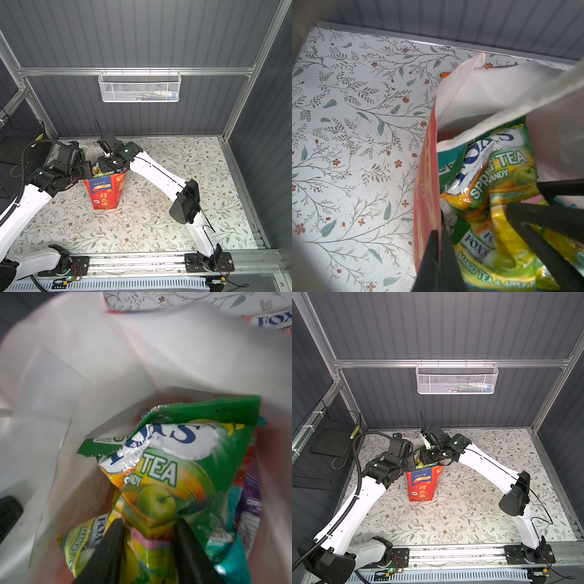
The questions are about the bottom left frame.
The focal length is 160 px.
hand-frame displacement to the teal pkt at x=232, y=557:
Right 43 mm, then down 5 mm, then back 12 mm
